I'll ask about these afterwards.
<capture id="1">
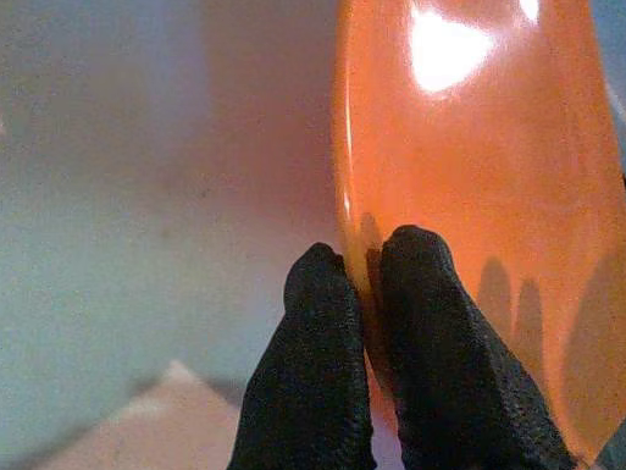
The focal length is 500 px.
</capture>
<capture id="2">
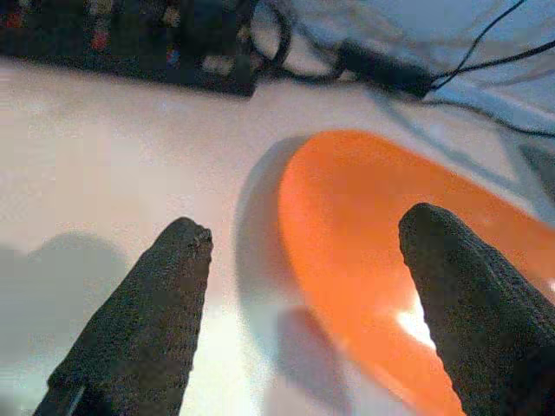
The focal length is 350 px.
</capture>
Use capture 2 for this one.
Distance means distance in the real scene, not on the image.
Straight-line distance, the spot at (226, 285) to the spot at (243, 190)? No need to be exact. 3 inches.
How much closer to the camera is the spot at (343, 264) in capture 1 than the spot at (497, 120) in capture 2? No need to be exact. 16 inches.
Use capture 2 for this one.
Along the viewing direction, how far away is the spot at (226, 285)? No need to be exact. 7 inches.
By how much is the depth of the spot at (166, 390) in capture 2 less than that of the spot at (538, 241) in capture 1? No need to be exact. 5 inches.
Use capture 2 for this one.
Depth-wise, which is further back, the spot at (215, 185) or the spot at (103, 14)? The spot at (103, 14).
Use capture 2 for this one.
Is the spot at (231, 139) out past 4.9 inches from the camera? Yep.
